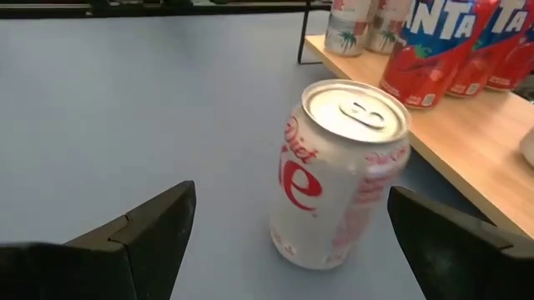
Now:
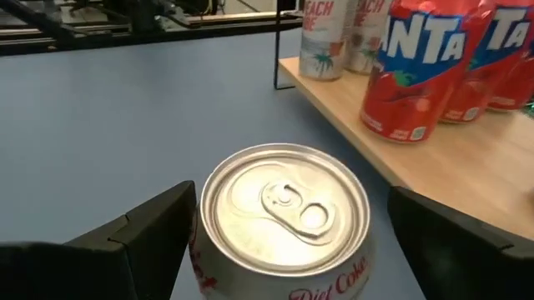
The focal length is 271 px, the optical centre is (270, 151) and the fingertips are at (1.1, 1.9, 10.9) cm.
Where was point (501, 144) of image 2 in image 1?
[498, 116]
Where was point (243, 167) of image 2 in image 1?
[324, 91]
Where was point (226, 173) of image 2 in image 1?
[314, 94]
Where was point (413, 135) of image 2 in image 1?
[424, 101]
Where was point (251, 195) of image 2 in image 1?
[332, 105]
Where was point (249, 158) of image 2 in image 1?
[328, 87]
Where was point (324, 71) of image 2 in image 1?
[347, 47]
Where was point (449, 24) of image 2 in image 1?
[464, 7]
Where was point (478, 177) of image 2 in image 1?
[475, 138]
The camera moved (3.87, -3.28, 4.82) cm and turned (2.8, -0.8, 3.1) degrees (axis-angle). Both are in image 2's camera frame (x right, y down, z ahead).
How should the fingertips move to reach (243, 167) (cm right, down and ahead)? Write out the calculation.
Match in image 1: (324, 91)
Lens distortion: small
With the camera's turn undone = (324, 91) rotated by (-2.8, 0.8, -3.1) degrees = (324, 102)
Disparity in x = 324 - 243 = 81 px
Pixels from centre = 324 - 270 = 54 px
Depth = (focal length * move right - pixels from centre * move ahead) / disparity = (271 * 3.87 - 54 * 4.82) / 81 = (1048.77 - 260.28) / 81 = 788.49 / 81 = 9.7 cm
Right of the camera = (x - centre x) * depth / focal length = (243 - 270) * 9.7 / 271 = -1.0 cm
Down from the camera = (y - centre y) * depth / focal length = (167 - 151) * 9.7 / 271 = 0.6 cm
From the fingertips = (right, down, depth) - fingertips = (-1.0, 0.6, 9.7) - (1.1, 1.9, 10.9) = (-2.1, -1.3, -1.2) cm
If I closed now, would that point be between the fingertips? maybe
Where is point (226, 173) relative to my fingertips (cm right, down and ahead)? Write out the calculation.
Match in image 1: (314, 94)
Lens distortion: small
With the camera's turn undone = (314, 94) rotated by (-2.8, 0.8, -3.1) degrees = (315, 105)
Disparity in x = 315 - 226 = 89 px
Pixels from centre = 315 - 270 = 45 px
Depth = (focal length * move right - pixels from centre * move ahead) / disparity = (271 * 3.87 - 45 * 4.82) / 89 = (1048.77 - 216.9) / 89 = 831.87 / 89 = 9.3 cm
Right of the camera = (x - centre x) * depth / focal length = (226 - 270) * 9.3 / 271 = -1.5 cm
Down from the camera = (y - centre y) * depth / focal length = (173 - 151) * 9.3 / 271 = 0.8 cm
From the fingertips = (right, down, depth) - fingertips = (-1.5, 0.8, 9.3) - (1.1, 1.9, 10.9) = (-2.6, -1.1, -1.6) cm
If I closed now, would that point be between the fingertips? maybe
